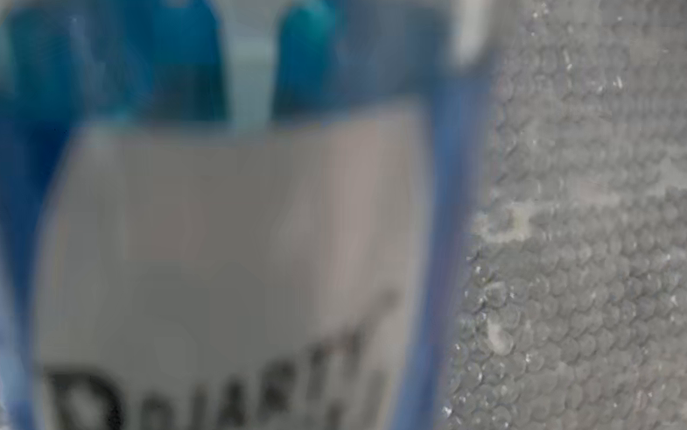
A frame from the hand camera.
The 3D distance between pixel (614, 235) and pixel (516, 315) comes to 7 cm.
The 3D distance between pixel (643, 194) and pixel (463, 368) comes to 13 cm.
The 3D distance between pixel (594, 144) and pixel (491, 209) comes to 7 cm.
